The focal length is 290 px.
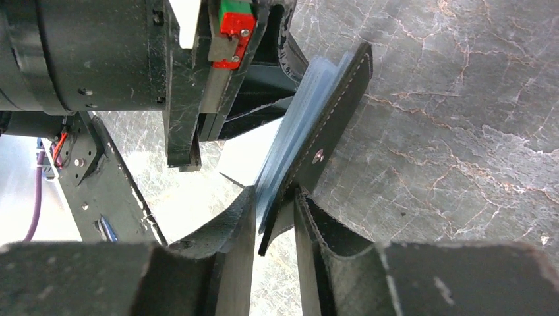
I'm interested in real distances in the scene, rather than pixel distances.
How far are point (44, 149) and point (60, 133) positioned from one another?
8.2cm

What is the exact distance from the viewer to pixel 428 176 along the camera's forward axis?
163mm

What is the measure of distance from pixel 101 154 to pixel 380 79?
0.318 metres

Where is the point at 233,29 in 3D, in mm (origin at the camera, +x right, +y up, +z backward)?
(-11, 31, -69)

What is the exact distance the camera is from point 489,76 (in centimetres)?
15.0

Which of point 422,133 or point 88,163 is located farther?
point 88,163

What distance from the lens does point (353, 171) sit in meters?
0.185

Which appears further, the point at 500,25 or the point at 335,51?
the point at 335,51

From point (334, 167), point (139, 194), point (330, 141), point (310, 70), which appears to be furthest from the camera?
point (139, 194)

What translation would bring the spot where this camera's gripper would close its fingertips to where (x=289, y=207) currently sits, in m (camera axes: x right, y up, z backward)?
(0.007, -0.008, 0.003)

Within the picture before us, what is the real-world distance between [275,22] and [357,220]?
13.7 cm

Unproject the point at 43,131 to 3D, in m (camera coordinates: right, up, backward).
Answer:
(-0.287, 0.033, -0.346)

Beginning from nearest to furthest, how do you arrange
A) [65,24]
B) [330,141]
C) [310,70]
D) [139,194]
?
[65,24]
[310,70]
[330,141]
[139,194]

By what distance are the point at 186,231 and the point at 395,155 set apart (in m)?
0.192

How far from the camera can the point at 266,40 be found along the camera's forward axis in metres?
0.099

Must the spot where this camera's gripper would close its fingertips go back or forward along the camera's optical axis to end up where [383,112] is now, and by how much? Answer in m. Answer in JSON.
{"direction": "forward", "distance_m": 0.028}

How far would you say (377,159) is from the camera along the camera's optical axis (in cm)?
17.8

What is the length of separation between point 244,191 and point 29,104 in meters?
0.085

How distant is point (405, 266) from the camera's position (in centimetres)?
3.2

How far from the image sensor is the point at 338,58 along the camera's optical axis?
193mm

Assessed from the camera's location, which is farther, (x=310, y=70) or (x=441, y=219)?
(x=441, y=219)

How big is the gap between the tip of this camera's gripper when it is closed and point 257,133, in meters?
0.082

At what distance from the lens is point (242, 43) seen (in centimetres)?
7.4

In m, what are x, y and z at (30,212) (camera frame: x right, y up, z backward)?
(-0.378, -0.082, -0.431)

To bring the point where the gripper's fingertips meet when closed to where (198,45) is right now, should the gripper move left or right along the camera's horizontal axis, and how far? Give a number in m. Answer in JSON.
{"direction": "left", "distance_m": 0.018}

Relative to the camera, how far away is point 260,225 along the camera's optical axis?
139 mm

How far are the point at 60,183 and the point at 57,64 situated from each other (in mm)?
381
